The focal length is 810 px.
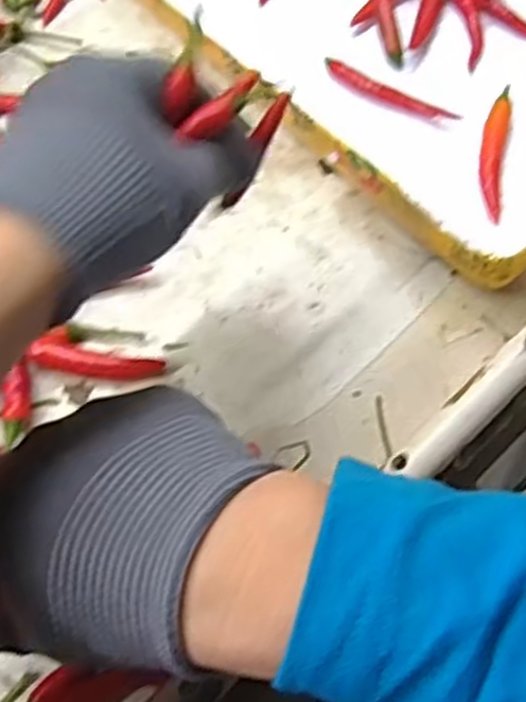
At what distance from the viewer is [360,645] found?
0.740ft

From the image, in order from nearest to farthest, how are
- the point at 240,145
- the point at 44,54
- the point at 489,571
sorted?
the point at 489,571
the point at 240,145
the point at 44,54

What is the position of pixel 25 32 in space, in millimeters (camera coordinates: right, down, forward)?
(-138, -188, 485)

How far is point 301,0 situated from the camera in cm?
45.0

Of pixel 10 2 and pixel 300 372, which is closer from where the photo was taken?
pixel 300 372

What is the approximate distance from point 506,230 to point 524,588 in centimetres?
18.9

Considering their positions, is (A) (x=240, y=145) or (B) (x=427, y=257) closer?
(A) (x=240, y=145)

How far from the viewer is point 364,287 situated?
1.312 ft

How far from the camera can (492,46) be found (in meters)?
0.418

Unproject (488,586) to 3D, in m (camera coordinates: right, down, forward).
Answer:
(0.063, 0.065, 0.227)

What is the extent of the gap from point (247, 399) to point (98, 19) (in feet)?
0.858

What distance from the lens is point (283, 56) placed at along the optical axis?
43.6cm

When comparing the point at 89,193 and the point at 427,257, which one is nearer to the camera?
the point at 89,193

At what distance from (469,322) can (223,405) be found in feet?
0.406

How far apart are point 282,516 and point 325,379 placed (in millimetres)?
153

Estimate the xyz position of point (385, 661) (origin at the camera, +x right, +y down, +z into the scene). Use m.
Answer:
(0.034, 0.083, 0.226)

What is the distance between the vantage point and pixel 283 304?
0.403m

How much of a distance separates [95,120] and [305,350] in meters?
0.170

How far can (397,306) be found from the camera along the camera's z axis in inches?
15.47

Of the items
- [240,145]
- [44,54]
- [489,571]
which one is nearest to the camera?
[489,571]

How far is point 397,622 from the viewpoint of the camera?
22.6 centimetres

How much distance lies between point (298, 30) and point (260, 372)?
0.197 m

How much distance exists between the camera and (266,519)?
0.238 meters
